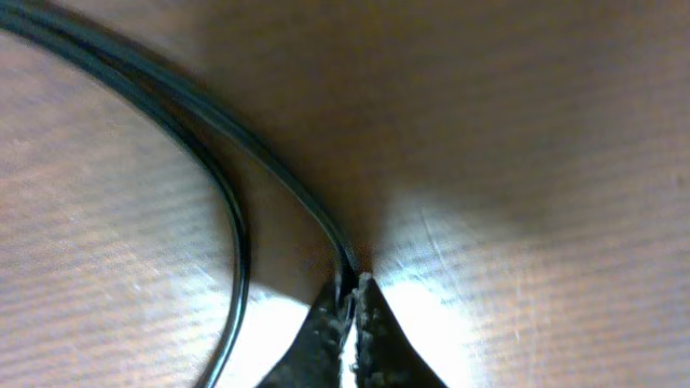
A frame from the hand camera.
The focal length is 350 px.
the point at (567, 268) distance from lens - 9 cm
the point at (41, 133) z distance from camera - 8 cm
the point at (277, 202) distance from viewpoint - 9 cm
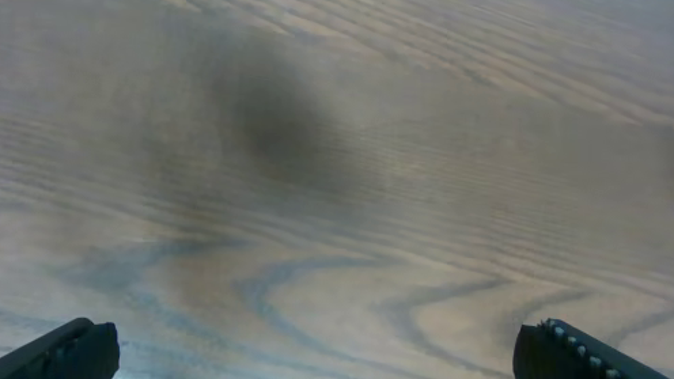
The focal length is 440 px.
the point at (190, 184) distance from lens - 32 cm
the point at (180, 122) z distance from camera - 33 cm
the point at (150, 290) distance from viewpoint - 29 cm
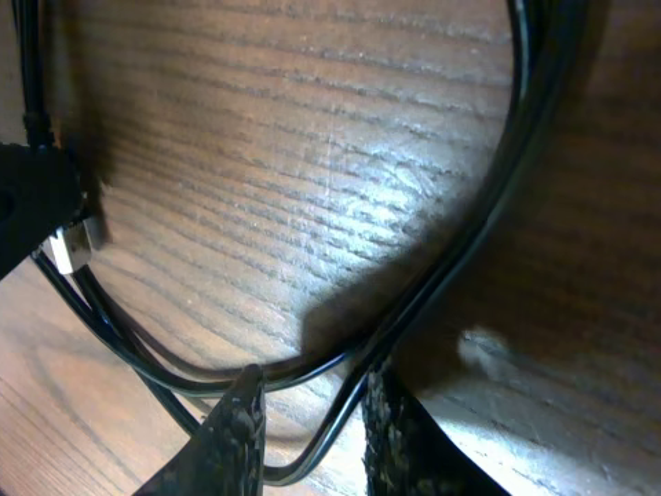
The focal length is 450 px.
the point at (240, 86) distance from lens - 9 cm
the point at (485, 365) z distance from camera - 8 cm
the point at (339, 455) distance from viewpoint - 11 cm
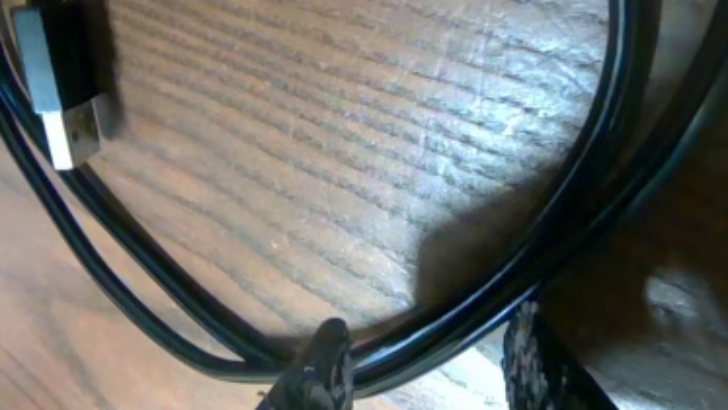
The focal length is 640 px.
the point at (65, 287) distance from lens - 18 cm
the point at (617, 328) z distance from camera - 9 cm
the point at (67, 75) distance from viewpoint - 13 cm
